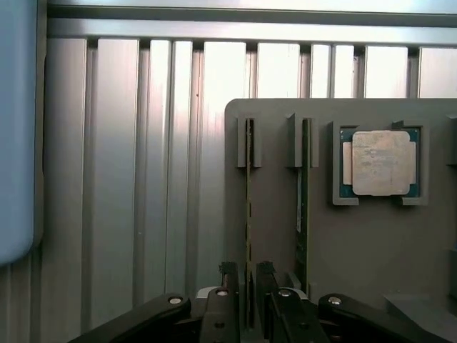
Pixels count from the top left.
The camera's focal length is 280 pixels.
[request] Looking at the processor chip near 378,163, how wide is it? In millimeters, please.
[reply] 42mm
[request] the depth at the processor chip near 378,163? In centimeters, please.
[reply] 18.6cm
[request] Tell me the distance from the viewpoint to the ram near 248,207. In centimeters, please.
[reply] 18.1cm
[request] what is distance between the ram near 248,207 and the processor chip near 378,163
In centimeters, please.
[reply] 9.2cm
